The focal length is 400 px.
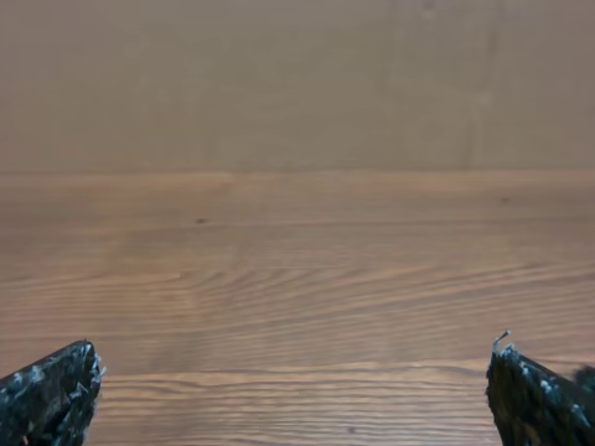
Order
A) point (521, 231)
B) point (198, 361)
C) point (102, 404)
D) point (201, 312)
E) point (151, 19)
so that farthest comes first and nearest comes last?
point (151, 19) → point (521, 231) → point (201, 312) → point (198, 361) → point (102, 404)

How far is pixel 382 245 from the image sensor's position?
1.452 feet

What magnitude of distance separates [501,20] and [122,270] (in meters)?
0.570

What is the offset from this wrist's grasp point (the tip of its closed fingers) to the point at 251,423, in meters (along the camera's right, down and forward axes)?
(-0.030, 0.097, 0.167)

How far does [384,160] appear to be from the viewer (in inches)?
24.63

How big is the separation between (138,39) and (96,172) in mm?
210

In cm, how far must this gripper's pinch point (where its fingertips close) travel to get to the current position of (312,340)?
23.8

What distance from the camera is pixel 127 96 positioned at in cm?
56.1

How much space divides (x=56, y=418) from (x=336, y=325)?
275 millimetres

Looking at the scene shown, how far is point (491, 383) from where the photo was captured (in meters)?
0.095

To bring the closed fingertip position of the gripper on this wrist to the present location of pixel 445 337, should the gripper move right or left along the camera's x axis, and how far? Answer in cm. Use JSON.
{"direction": "right", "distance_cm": 12.1}

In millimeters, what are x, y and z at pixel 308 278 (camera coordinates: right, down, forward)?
(10, 54, 394)

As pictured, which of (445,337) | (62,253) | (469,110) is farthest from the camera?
(469,110)

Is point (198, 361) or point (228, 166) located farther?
point (228, 166)

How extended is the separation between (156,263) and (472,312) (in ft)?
1.007

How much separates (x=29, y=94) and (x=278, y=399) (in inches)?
21.32

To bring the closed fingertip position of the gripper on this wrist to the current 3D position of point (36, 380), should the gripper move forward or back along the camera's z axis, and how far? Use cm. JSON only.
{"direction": "back", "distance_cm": 2.2}

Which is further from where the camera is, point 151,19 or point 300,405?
point 151,19

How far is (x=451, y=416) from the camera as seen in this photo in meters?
0.266

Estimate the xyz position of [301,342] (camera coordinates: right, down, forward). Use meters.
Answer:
(0.003, 0.096, 0.322)

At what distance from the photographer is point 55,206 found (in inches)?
20.49

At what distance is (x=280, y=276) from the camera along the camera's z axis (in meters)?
0.396

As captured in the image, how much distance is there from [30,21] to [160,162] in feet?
0.771

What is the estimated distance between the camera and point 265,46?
54.0 cm

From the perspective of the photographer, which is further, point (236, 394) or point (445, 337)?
point (445, 337)

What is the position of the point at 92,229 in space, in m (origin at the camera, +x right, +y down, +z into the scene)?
(-0.239, 0.008, 0.469)

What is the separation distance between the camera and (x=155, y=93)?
0.561 meters
